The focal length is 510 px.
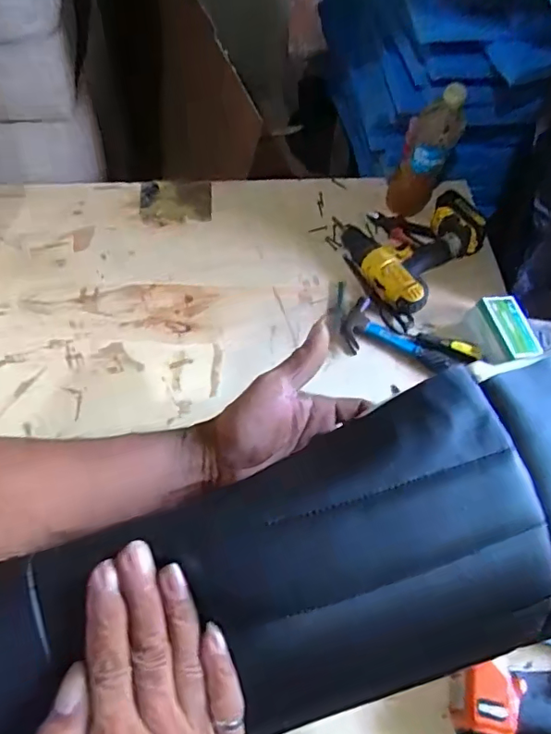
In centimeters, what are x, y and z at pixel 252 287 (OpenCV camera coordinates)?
(-3.9, -13.5, 88.2)

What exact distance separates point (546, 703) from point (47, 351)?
32.44 inches

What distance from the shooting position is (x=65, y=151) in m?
0.996

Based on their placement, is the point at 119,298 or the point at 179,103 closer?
the point at 119,298

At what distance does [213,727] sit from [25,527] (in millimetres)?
152

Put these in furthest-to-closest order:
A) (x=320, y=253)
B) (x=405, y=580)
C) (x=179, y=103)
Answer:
(x=179, y=103) → (x=320, y=253) → (x=405, y=580)

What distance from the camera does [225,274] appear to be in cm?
89.7

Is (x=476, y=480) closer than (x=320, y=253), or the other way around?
(x=476, y=480)

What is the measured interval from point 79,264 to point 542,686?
0.916 meters

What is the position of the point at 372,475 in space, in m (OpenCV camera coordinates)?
(0.058, 0.065, 0.308)

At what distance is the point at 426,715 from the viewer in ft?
1.992

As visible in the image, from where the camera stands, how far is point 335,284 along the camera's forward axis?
2.968ft

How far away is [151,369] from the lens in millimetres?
816

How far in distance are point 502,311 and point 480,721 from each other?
57.1cm

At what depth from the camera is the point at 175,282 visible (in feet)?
2.918

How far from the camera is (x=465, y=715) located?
0.572m

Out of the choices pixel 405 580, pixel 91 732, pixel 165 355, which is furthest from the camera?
pixel 165 355

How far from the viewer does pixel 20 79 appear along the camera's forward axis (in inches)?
34.78

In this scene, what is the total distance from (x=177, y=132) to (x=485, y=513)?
1.334 meters

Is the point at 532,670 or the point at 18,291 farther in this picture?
the point at 18,291

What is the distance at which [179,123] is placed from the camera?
1.365 metres

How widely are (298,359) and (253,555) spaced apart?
0.138 meters

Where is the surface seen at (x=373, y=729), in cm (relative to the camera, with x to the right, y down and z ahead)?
(11.5, 42.6, 60.4)
